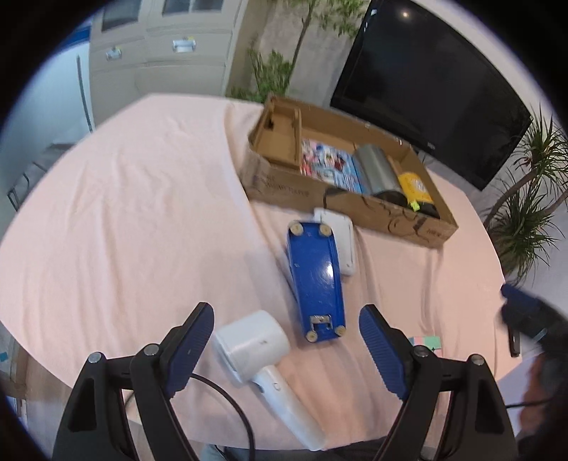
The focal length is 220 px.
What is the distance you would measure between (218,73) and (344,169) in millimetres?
647

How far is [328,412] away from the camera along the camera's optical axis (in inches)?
7.49

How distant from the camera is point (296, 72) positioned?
0.936 meters

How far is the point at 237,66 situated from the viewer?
66.6cm

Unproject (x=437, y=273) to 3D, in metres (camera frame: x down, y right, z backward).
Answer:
(0.064, 0.321, -0.370)

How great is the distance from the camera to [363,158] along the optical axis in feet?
1.326

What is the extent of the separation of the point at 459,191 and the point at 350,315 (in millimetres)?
920

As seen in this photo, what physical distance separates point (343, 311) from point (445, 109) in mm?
1076

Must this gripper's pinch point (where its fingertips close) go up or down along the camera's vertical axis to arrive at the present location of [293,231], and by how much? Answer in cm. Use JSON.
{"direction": "up", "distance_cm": 4.8}

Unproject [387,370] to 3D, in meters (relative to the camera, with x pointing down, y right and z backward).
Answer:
(0.054, 0.044, -0.074)

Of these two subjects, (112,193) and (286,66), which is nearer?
(112,193)

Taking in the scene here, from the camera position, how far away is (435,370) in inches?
2.20

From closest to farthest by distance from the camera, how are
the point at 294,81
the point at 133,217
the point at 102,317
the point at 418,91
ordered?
the point at 102,317 → the point at 133,217 → the point at 418,91 → the point at 294,81

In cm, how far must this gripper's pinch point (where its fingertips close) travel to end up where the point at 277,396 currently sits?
11.3

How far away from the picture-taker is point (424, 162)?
1027mm

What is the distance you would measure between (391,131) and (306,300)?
3.218 feet

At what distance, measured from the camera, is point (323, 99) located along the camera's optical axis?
104.5 centimetres

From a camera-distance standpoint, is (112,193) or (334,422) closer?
(334,422)

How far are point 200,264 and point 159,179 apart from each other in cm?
17.9

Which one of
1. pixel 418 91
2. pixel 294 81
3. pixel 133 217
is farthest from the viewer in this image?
pixel 294 81

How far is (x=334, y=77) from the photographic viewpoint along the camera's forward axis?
0.933 meters

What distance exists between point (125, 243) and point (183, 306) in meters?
0.120

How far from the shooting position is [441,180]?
0.709 meters

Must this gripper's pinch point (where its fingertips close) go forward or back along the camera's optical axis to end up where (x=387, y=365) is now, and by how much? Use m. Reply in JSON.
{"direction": "back", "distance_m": 0.056}

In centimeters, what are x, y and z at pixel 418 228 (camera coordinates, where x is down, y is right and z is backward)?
(-2.7, 26.0, -36.1)

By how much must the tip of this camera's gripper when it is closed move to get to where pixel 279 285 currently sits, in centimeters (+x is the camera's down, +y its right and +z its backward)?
(1.9, -0.4, -13.8)
